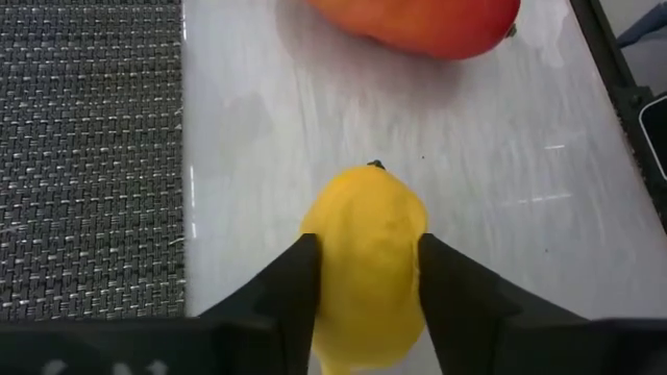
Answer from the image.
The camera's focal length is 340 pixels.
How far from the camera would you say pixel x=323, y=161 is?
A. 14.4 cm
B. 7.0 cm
A. 14.4 cm

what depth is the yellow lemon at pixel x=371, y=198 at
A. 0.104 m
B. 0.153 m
A. 0.104 m

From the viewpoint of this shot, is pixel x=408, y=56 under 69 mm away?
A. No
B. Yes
A. No

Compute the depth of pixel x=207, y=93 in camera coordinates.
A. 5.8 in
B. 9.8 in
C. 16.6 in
A. 5.8 in

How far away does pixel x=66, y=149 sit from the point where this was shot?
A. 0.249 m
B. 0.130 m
B. 0.130 m

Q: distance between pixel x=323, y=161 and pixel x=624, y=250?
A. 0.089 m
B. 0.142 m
B. 0.142 m

